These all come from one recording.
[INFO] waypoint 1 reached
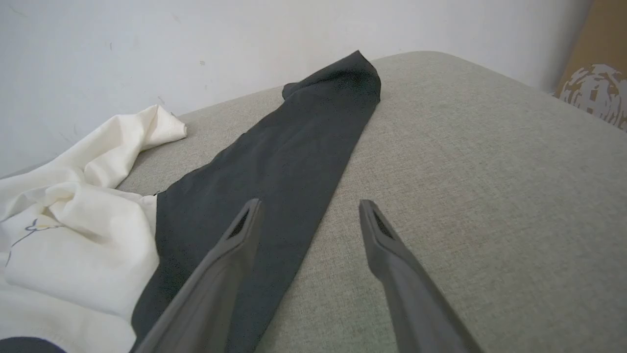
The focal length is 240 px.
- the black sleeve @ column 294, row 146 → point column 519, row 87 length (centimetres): 26.6
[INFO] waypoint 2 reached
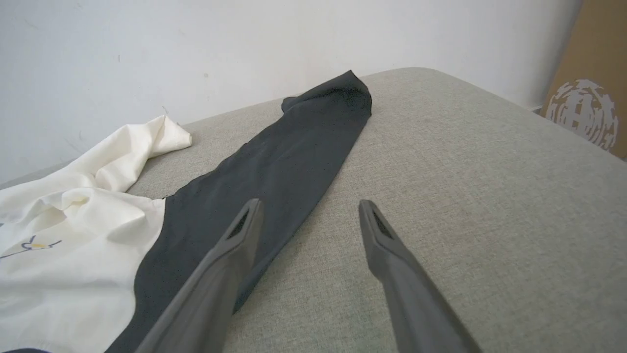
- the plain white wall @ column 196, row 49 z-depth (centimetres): 50.0
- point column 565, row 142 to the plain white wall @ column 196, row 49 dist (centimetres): 60.7
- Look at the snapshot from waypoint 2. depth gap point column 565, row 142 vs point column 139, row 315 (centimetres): 6.6
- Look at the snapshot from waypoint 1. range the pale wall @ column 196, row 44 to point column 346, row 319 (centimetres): 55.3
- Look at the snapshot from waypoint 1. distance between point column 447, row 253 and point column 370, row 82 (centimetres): 19.1
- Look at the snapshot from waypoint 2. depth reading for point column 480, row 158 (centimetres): 22.0
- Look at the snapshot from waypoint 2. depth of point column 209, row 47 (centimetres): 50.3
